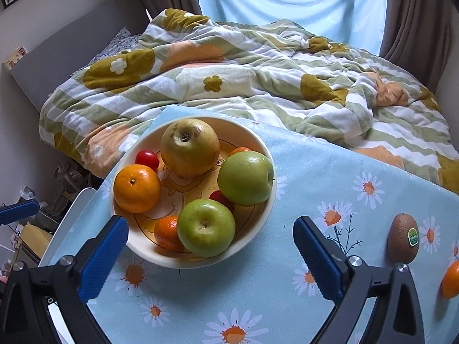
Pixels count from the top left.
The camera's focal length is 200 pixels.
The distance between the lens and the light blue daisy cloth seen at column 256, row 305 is 6.3 in.
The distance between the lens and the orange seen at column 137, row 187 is 8.1 in.
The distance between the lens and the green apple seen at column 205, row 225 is 6.2 in.
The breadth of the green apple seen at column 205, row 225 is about 2.0 in.
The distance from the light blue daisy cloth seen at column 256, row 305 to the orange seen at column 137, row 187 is 7.1 in.
